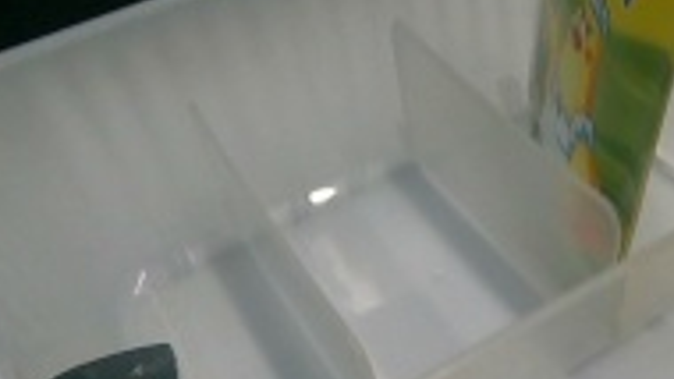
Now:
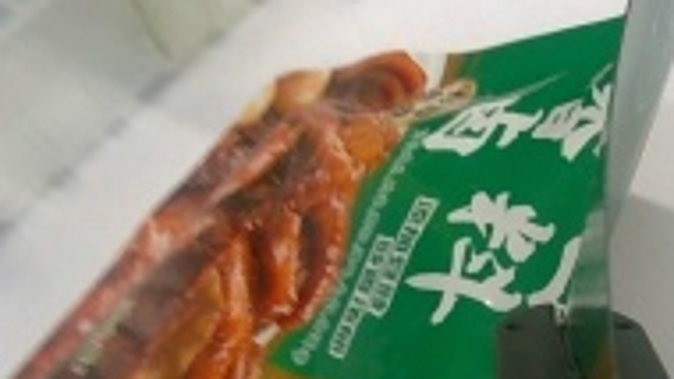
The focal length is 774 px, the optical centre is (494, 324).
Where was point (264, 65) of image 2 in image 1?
out of view
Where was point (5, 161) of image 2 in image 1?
out of view
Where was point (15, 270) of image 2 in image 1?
out of view
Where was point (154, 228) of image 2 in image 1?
out of view
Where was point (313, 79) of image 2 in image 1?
out of view
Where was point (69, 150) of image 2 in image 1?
out of view
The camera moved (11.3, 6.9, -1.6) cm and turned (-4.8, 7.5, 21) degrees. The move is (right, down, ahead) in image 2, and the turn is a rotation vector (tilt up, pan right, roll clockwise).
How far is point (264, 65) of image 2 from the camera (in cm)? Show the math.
Same point in image 1: out of view, so can't triangulate
Depth by eye ≈ 26.8 cm
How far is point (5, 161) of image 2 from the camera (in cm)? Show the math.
Same point in image 1: out of view, so can't triangulate
Depth by eye ≈ 23.2 cm
